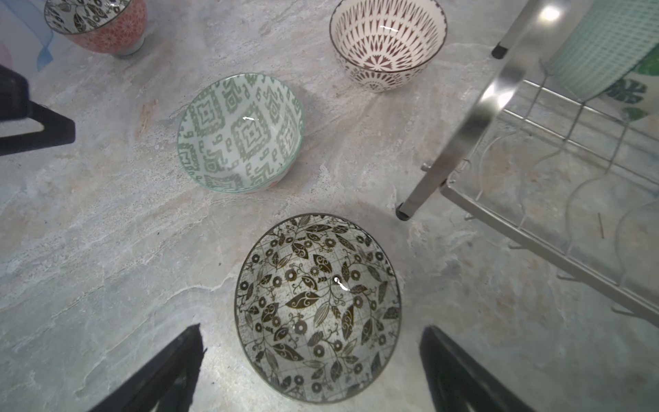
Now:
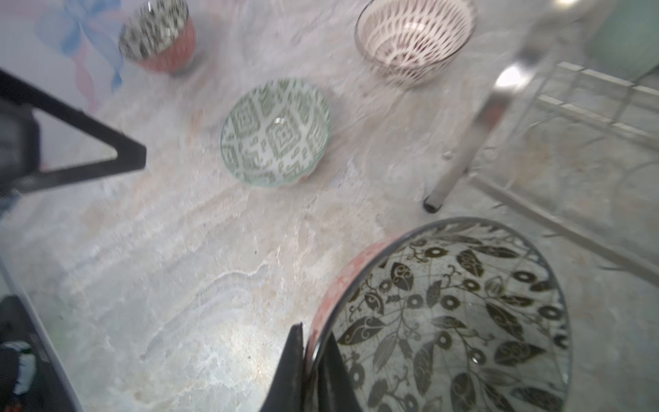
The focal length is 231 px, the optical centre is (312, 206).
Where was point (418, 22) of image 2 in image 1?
[391, 25]
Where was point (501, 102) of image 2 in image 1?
[484, 119]
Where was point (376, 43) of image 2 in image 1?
[350, 42]
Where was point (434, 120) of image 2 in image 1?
[406, 126]
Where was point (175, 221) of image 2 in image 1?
[122, 229]
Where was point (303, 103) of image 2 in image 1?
[273, 101]
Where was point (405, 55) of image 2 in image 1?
[378, 57]
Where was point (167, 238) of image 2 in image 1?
[111, 249]
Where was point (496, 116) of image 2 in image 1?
[479, 132]
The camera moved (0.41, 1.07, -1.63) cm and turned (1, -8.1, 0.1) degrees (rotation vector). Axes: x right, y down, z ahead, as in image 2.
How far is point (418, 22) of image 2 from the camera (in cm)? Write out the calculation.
Match in image 1: (391, 25)
Lens distortion: small, but non-square pixels can throw off triangulation
Depth ≈ 27.2 cm
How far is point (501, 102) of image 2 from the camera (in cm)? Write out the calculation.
Match in image 1: (484, 119)
Lens distortion: small, but non-square pixels can throw off triangulation
Depth ≈ 11.8 cm
